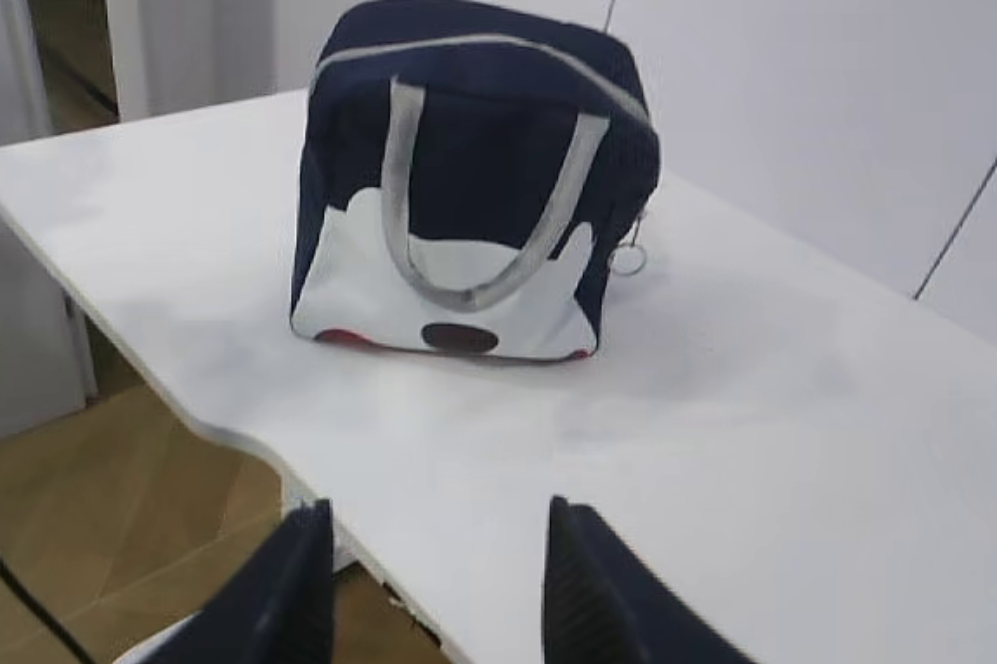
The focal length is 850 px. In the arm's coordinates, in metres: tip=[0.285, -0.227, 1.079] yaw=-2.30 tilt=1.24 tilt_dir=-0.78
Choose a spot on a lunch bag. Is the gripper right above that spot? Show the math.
Lunch bag: pixel (469, 174)
Going straight down, the gripper lands: below the image
Gap right in the image ≈ 0.049 m
Gap up in the image ≈ 0.389 m
Image right, in the arm's axes = (cos(yaw), sin(yaw)) = (cos(-2.30), sin(-2.30)) = (-0.666, -0.746)
Image up, in the arm's axes = (-sin(yaw), cos(yaw)) = (0.746, -0.666)
Move = gap right × image right + gap up × image up = 0.049 × (-0.666, -0.746) + 0.389 × (0.746, -0.666) = (0.258, -0.296) m
Target = tip + move = (0.285, -0.227) + (0.258, -0.296) = (0.543, -0.523) m
Distance to move = √(0.258² + (-0.296)²) = 0.393 m
Lined up (within 0.02 m)? 0.393 ≥ 0.02, so no
